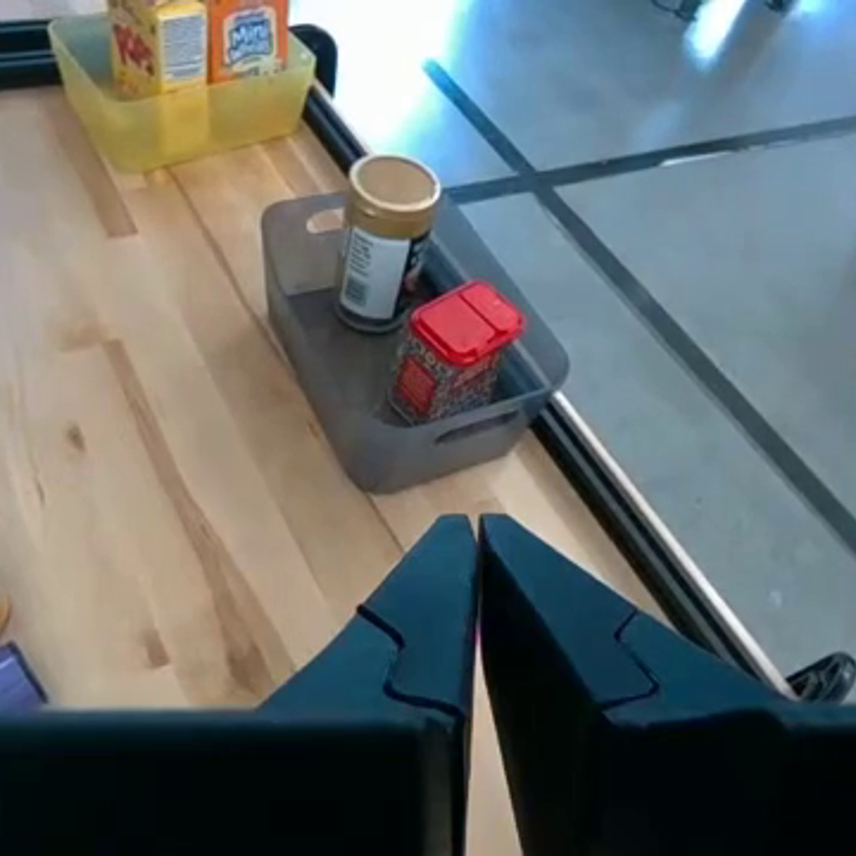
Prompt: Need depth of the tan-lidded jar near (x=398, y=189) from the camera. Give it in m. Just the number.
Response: 0.484

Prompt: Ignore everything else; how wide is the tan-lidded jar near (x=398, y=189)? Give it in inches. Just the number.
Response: 2.0

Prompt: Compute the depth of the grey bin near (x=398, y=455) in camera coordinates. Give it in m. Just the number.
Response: 0.448

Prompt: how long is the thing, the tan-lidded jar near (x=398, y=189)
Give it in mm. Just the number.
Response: 116

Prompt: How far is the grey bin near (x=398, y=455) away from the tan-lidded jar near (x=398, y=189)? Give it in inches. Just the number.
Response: 6.6

